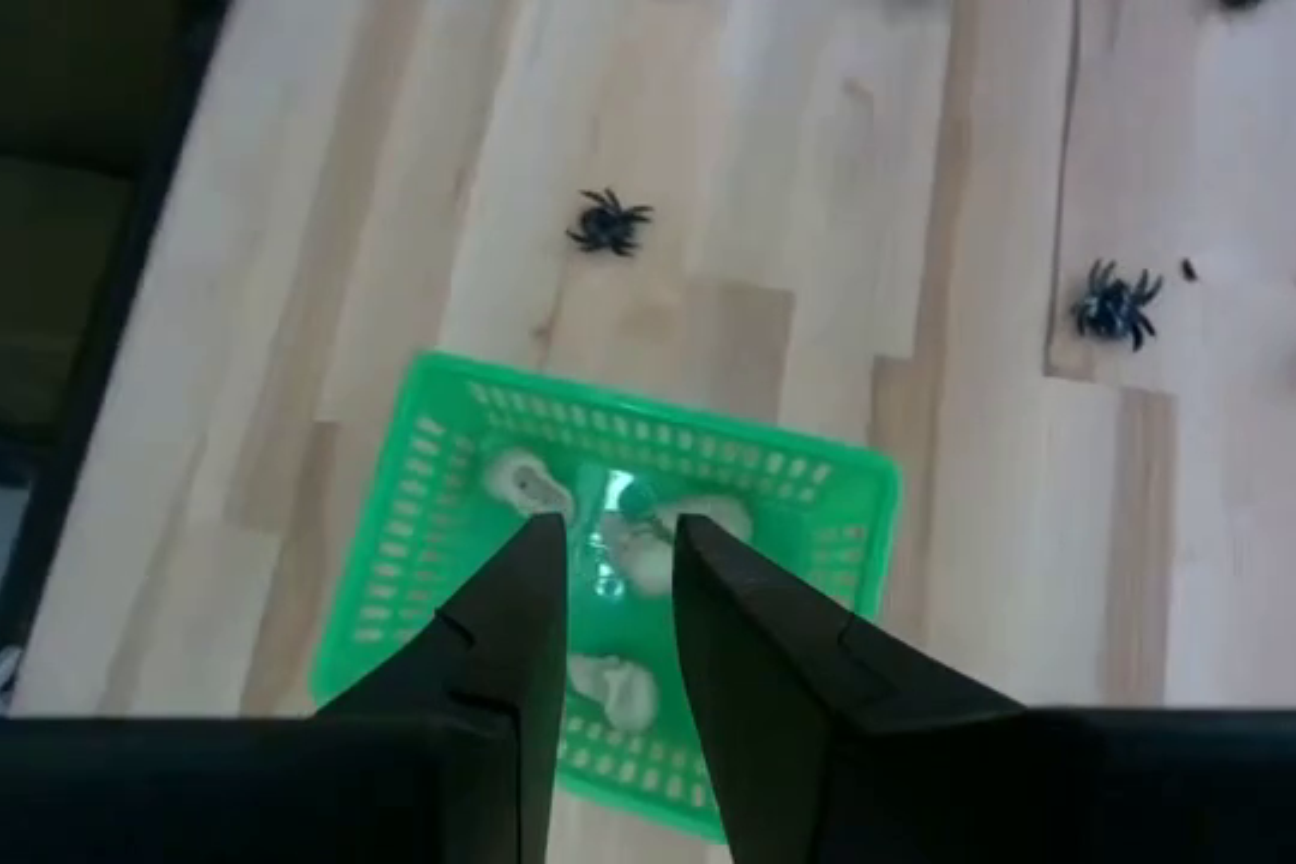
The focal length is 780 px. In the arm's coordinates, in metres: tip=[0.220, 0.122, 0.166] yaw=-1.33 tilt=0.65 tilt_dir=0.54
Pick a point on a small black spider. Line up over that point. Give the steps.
Small black spider: at (606, 224)
Where the gripper would land: (693, 601)
Offset right in the image ≈ -0.028 m
Offset up in the image ≈ 0.145 m
Image right, in the arm's axes = (cos(yaw), sin(yaw)) = (cos(-1.33), sin(-1.33)) = (0.238, -0.971)
Image up, in the arm's axes = (-sin(yaw), cos(yaw)) = (0.971, 0.238)
Move = offset right × image right + offset up × image up = -0.028 × (0.238, -0.971) + 0.145 × (0.971, 0.238) = (0.134, 0.062) m
New position = tip + move = (0.220, 0.122) + (0.134, 0.062) = (0.354, 0.184) m
Distance to move = √(0.134² + 0.062²) = 0.148 m
Lined up before moving (within 0.02 m)? 0.148 ≥ 0.02, so no
